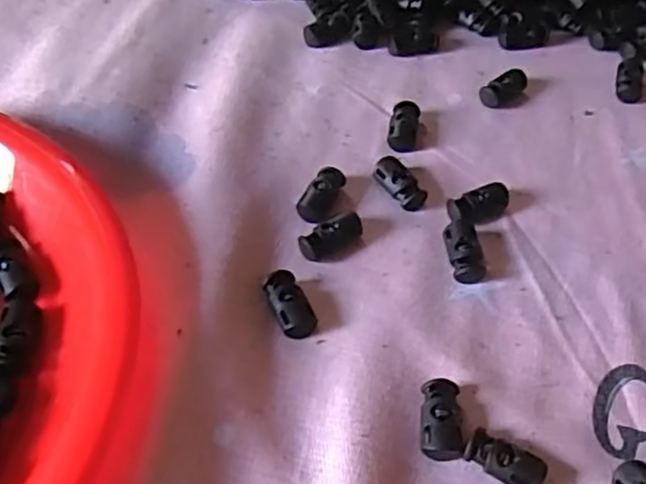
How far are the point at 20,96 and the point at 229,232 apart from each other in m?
0.135

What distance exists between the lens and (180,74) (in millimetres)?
356

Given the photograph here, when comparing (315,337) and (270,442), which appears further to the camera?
(315,337)

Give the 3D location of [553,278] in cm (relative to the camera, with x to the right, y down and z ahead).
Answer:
(9.8, 1.6, 28.5)

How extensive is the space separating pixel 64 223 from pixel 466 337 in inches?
6.40

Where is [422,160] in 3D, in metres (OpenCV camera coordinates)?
(0.048, -0.038, 0.326)

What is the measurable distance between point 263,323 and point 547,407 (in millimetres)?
111

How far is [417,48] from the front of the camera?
1.240 ft

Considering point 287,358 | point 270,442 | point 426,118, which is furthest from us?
point 426,118

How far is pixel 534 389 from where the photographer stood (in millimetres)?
249

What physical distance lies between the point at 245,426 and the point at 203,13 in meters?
0.251

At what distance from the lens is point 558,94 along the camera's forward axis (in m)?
0.360

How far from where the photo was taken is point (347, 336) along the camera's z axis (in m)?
0.261

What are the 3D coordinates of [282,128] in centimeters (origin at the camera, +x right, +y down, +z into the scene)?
(-1.9, -5.4, 33.5)

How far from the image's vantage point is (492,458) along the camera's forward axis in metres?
0.224

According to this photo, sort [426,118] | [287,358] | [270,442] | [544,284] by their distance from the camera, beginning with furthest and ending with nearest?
[426,118], [544,284], [287,358], [270,442]

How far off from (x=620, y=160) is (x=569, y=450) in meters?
0.162

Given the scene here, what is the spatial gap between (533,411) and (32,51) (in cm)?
30.0

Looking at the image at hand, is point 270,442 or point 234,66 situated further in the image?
point 234,66

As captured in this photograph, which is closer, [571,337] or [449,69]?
[571,337]

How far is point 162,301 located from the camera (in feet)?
0.833

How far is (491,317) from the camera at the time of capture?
0.271m

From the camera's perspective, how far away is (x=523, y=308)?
0.900 feet
